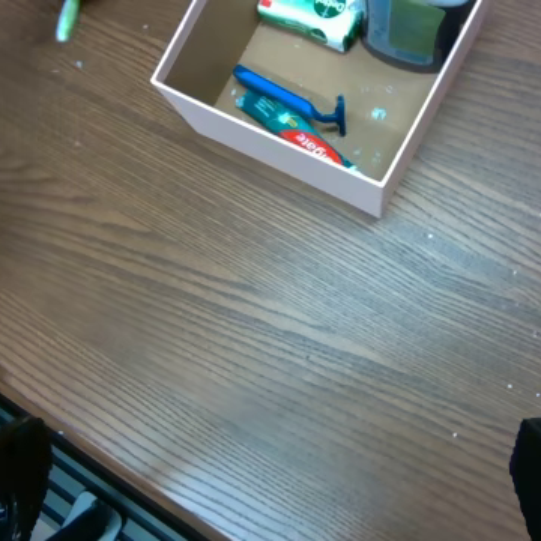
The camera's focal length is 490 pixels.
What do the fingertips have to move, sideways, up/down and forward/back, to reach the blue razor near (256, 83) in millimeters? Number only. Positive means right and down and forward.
(-18, -42, +379)
